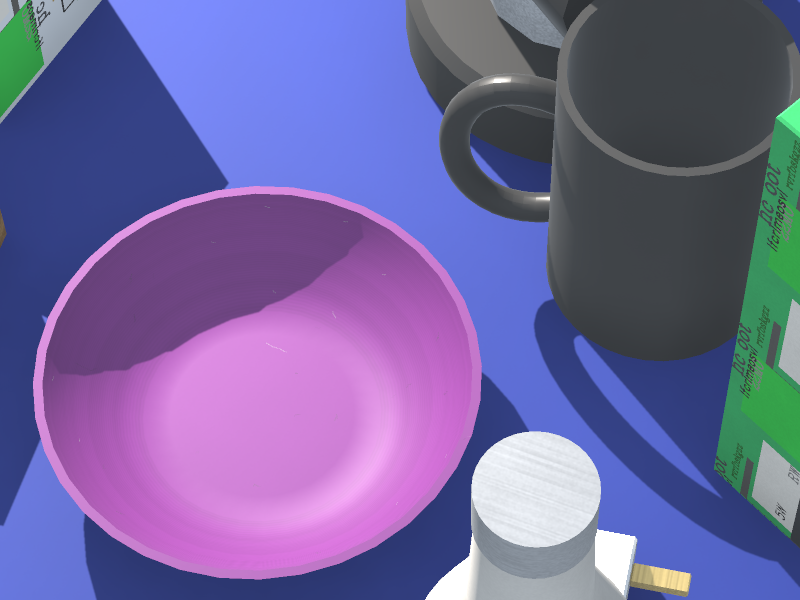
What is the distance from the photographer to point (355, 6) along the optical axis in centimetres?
101.6

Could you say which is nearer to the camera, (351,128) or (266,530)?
(266,530)

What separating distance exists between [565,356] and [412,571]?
3.65 inches

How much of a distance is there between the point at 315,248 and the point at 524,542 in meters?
0.31

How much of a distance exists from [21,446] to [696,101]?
247 millimetres

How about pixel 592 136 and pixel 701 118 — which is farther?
pixel 701 118

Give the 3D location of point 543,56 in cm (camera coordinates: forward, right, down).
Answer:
(96.1, 4.8, -8.2)

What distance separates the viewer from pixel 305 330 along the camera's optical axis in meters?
0.94

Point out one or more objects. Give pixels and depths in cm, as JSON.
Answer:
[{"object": "bowl", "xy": [257, 382], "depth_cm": 93.4}]

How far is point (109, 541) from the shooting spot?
35.85 inches

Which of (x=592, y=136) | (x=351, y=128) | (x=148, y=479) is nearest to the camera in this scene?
(x=592, y=136)

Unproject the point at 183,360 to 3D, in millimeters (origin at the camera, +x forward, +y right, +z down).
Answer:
(939, -71, 20)

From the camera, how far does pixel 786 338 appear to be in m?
0.82

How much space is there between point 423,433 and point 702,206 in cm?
12.2

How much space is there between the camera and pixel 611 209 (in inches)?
34.33

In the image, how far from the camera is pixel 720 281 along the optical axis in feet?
2.96

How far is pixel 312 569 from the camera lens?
87.1 centimetres

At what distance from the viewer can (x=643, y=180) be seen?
0.85 m
